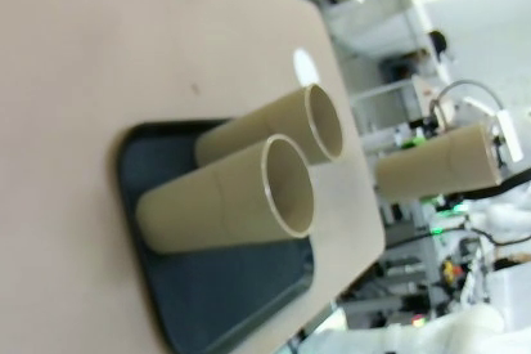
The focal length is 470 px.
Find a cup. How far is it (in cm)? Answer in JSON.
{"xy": [301, 115], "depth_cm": 44.3}
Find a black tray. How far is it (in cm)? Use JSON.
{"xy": [214, 295], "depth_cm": 52.1}
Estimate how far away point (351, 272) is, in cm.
84.8
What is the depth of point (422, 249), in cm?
213.2
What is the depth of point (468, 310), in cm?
77.5
